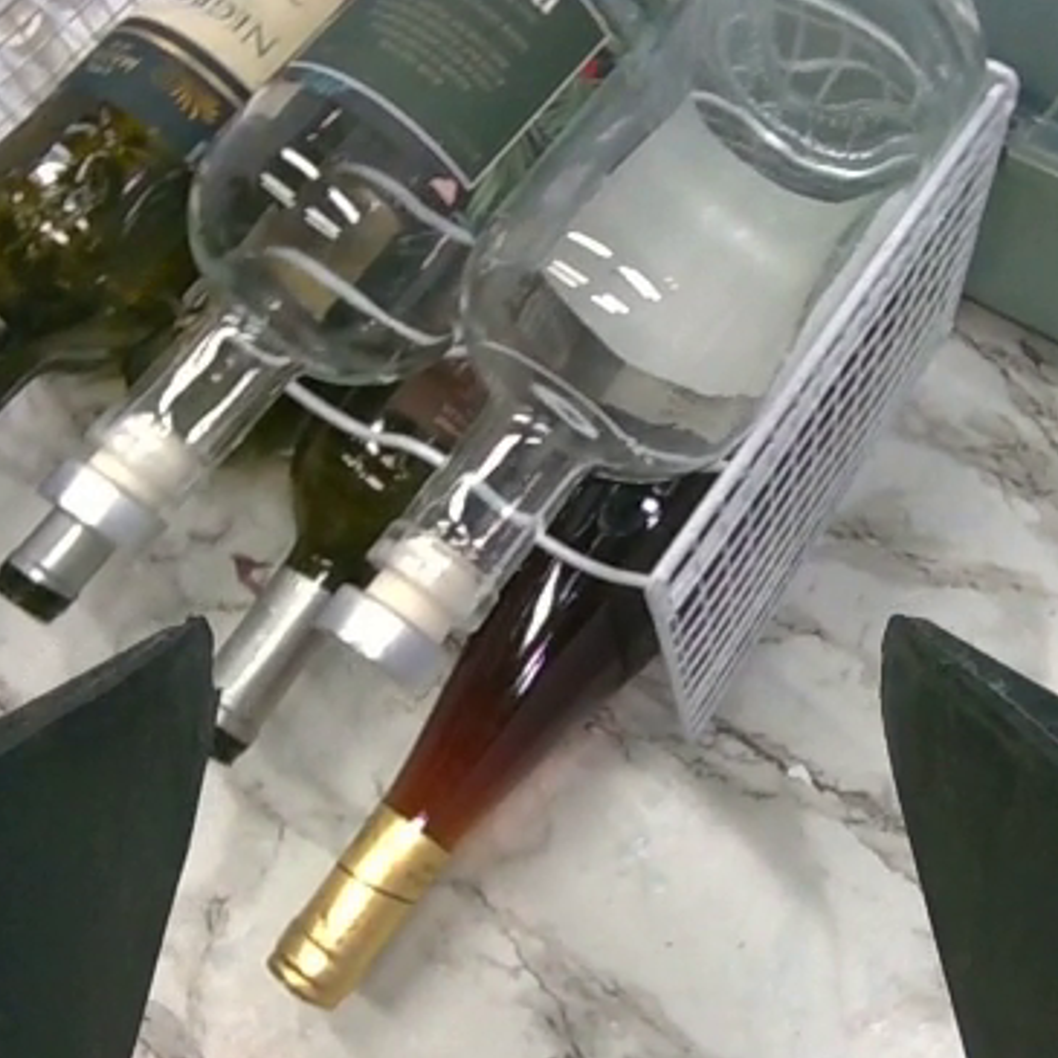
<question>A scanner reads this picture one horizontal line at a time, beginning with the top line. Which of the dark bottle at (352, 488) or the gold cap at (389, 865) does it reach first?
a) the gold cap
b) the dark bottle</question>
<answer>b</answer>
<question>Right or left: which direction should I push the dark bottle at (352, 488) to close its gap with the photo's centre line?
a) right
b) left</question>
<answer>a</answer>
